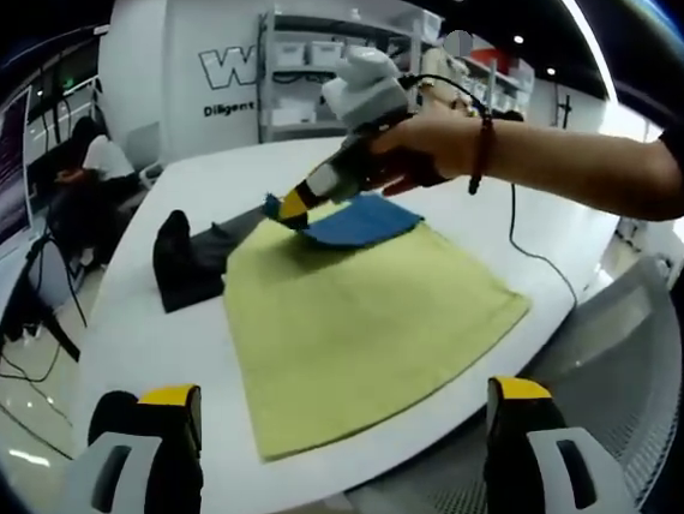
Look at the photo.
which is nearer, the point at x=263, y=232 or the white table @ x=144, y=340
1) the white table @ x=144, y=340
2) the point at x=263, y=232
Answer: 1
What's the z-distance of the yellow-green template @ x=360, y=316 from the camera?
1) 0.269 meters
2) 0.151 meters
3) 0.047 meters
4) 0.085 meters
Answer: 1
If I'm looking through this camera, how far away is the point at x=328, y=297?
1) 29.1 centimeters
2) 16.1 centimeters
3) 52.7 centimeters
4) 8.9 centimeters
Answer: 1
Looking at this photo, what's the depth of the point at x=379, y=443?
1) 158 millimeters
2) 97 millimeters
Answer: 1
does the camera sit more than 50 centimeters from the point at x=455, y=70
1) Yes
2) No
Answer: 1
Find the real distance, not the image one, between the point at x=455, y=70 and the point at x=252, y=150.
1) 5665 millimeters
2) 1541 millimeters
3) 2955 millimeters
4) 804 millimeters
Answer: 2
